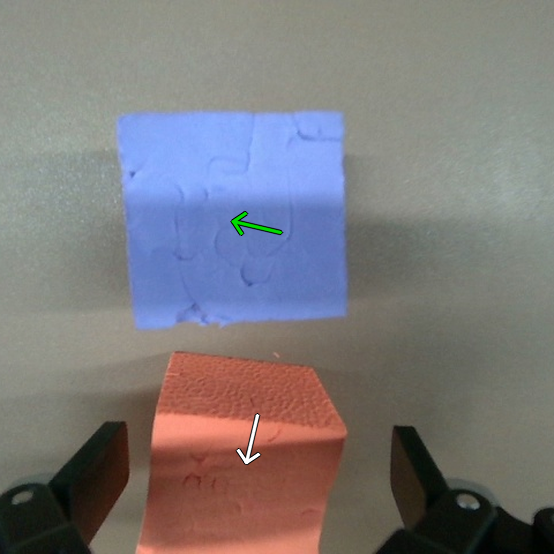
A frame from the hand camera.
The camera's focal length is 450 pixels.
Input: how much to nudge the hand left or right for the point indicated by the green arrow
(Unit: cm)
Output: 0.5 to the left
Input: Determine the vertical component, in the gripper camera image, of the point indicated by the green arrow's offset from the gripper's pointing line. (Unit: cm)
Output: 8.2 up
